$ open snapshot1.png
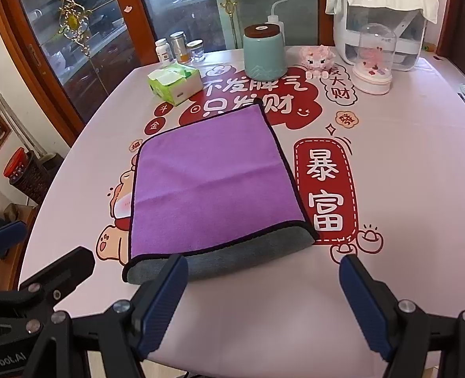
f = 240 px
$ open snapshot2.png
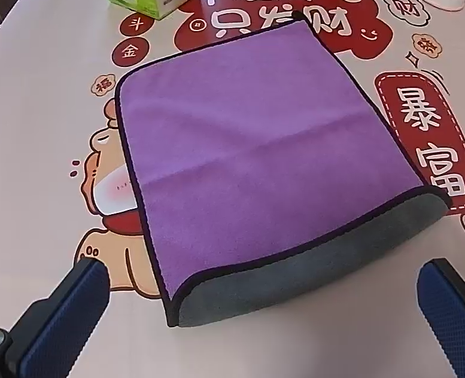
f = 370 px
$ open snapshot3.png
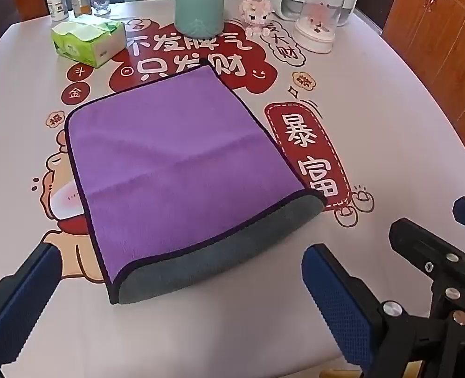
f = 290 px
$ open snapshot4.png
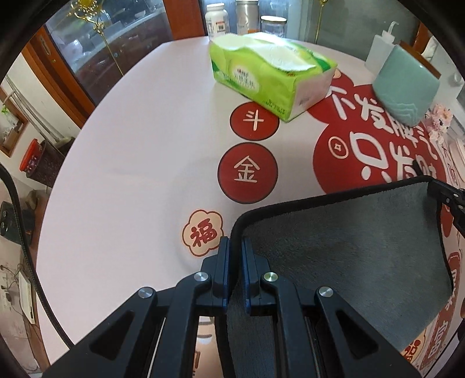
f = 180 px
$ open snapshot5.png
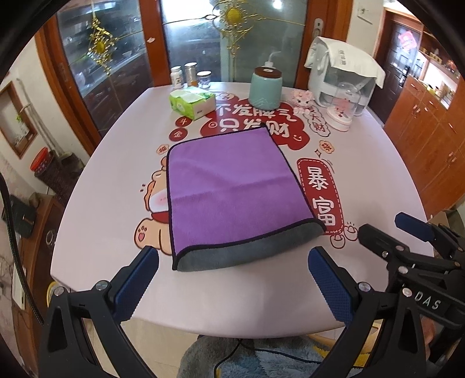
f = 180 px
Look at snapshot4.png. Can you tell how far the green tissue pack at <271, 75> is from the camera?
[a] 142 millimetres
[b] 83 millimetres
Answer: [a]
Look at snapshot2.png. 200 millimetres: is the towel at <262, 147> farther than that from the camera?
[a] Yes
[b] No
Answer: [a]
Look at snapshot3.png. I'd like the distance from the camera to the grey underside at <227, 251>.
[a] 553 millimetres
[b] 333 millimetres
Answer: [b]
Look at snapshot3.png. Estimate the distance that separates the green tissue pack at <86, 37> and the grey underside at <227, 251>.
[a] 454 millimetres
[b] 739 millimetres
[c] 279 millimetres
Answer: [a]
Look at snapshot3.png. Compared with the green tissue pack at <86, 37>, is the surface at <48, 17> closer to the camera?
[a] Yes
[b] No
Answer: [b]
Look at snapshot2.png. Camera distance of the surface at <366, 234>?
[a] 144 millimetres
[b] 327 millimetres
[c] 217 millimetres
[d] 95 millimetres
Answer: [b]
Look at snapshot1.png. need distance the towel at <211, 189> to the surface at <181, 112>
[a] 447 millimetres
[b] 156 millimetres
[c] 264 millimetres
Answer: [c]
